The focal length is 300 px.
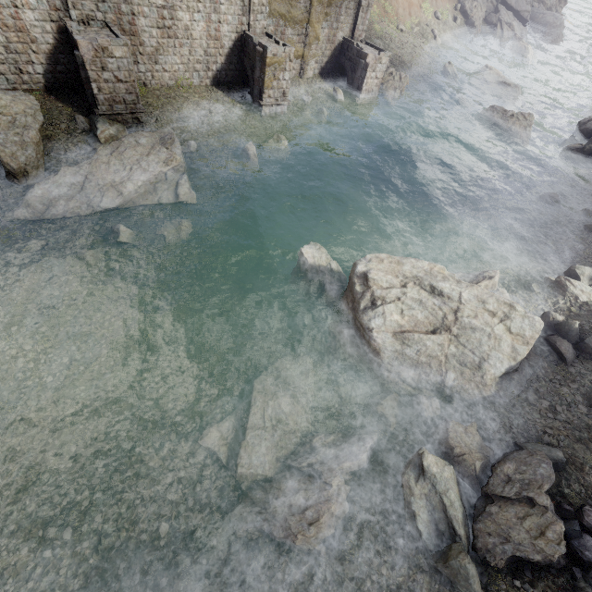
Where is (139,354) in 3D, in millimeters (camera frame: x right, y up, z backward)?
(-5707, -2138, -10773)

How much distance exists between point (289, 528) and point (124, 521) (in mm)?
4480

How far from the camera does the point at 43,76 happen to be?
15.2 metres

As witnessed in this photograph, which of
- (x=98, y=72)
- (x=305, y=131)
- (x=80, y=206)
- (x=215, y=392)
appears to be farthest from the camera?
(x=305, y=131)

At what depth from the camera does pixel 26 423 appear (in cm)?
892

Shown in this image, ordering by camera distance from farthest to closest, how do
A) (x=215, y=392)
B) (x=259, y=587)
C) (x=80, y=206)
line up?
(x=80, y=206) → (x=215, y=392) → (x=259, y=587)

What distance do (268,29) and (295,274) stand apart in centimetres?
1840

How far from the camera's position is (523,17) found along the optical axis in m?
46.9

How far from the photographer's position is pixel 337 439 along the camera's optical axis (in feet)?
31.0

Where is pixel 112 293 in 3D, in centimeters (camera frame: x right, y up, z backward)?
(-736, 9, -1187)

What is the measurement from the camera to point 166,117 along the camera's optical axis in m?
17.7

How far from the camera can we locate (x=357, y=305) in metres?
10.7

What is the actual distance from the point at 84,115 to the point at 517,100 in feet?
128

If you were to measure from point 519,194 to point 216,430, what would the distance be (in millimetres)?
23771

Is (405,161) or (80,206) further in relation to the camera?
(405,161)

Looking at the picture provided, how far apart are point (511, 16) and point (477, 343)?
61.9 m

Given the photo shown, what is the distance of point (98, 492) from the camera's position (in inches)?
322

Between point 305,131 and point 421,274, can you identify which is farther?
point 305,131

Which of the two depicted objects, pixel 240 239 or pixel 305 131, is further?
pixel 305 131

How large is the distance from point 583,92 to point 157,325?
56999 millimetres

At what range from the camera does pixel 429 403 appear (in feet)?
33.6

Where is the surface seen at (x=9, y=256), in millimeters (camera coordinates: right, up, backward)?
(-11274, 1548, -11656)

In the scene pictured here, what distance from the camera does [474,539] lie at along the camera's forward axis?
7.41 m
